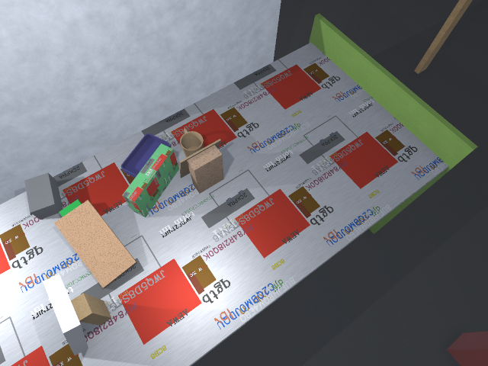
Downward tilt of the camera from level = 63 degrees
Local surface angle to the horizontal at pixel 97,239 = 12 degrees
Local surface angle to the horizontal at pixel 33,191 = 0 degrees
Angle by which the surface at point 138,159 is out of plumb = 90 degrees
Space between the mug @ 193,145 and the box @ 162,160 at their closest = 1.5 in
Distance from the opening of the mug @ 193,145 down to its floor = 2.9 in
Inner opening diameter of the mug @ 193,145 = 2.6 in
